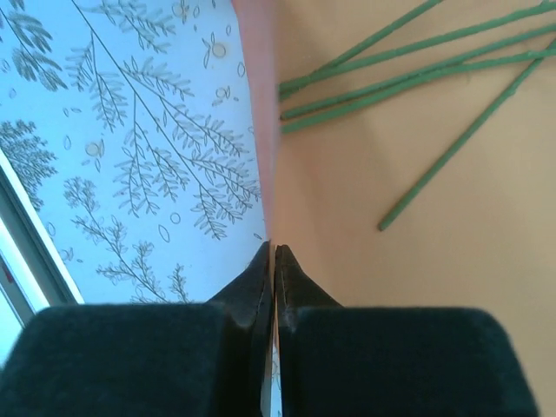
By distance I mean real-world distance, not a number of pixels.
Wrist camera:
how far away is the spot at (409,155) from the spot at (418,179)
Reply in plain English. The real-world distance between the spot at (418,179) and the spot at (409,155) is approximately 0.017 m.
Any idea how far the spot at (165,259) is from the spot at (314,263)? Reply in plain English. The distance of the spot at (165,259) from the spot at (314,263) is about 0.092 m.
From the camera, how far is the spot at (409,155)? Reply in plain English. In this image, the depth of the spot at (409,155) is roughly 0.228 m.
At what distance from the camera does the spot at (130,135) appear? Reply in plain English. Relative to the camera, the spot at (130,135) sits at a depth of 0.203 m.
